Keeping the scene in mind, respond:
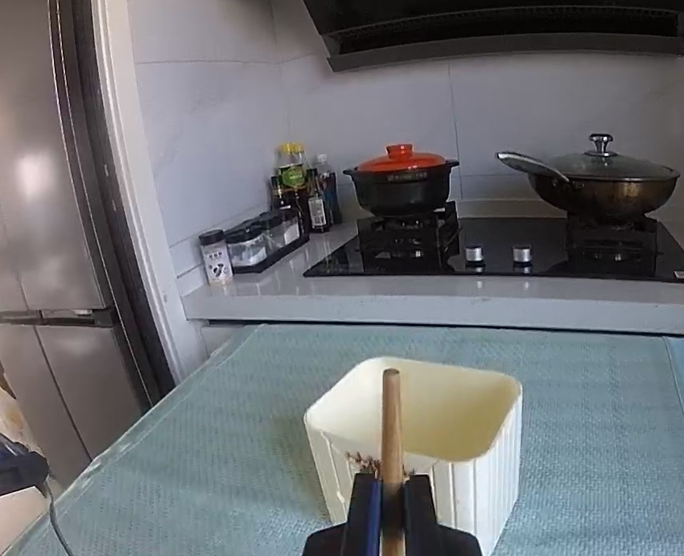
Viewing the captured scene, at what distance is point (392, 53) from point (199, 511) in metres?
1.068

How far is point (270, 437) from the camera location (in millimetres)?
580

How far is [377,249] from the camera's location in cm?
103.3

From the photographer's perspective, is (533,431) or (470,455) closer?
(470,455)

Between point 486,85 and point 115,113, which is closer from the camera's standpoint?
point 115,113

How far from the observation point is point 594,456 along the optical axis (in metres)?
0.440

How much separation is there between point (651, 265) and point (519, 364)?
0.361 m

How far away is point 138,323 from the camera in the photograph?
38.41 inches

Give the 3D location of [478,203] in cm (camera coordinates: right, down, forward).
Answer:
(35.0, -20.2, 125.2)

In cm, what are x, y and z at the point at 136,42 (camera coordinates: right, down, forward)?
(-41.3, -48.2, 84.9)

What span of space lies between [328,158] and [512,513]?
3.726 feet

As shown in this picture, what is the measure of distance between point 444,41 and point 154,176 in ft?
2.330

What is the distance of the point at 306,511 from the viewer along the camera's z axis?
0.449 meters

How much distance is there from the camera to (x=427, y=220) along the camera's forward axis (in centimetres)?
102.4

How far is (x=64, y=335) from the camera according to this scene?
115.0cm

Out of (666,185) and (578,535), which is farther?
(666,185)

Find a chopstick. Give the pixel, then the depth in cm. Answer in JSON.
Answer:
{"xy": [392, 442], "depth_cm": 12.7}

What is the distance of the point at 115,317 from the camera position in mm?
1015
